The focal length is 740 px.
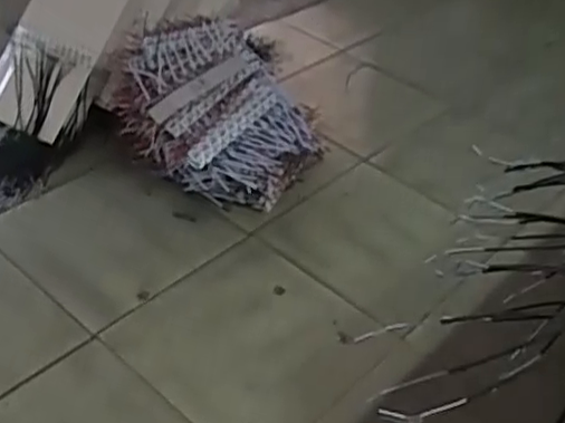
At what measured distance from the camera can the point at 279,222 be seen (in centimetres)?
160.4

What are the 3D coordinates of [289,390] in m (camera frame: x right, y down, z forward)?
(0.013, 0.313, 1.296)

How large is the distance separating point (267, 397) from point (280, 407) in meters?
0.036

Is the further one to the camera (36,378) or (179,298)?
(179,298)

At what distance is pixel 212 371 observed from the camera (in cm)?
133.2

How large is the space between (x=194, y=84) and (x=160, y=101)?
8.8 centimetres

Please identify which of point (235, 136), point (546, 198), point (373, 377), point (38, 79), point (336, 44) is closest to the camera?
point (546, 198)

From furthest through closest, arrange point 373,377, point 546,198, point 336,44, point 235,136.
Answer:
point 336,44 → point 235,136 → point 373,377 → point 546,198

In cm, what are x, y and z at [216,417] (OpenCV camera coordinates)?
(-11.2, 34.9, 125.6)

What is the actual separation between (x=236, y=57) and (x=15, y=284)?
70.1cm

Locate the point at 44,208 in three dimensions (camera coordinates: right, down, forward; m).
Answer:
(-0.539, -0.008, 1.688)

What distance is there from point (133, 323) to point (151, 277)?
125 millimetres

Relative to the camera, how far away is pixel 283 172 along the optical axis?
1.647 meters

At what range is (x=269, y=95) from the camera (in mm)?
1632

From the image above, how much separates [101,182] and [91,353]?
1.632 ft

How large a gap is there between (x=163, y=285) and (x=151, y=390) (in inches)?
10.51

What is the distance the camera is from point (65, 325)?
142.2 cm

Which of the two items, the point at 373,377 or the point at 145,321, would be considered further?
the point at 145,321

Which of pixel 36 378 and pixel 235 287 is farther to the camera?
pixel 235 287

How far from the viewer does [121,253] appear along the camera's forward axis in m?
1.559

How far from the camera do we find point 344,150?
1.841 metres

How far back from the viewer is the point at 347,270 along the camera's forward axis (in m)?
1.569

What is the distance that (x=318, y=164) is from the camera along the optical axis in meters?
1.690
